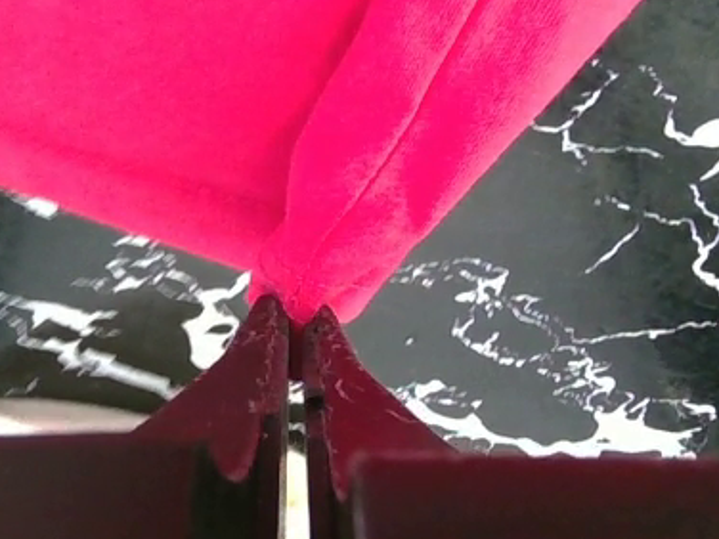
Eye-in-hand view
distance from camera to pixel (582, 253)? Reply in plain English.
6.5 inches or so.
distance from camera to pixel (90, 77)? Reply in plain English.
5.4 inches or so.
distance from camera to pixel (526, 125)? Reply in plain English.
5.5 inches or so.
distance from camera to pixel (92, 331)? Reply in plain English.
7.5 inches or so.
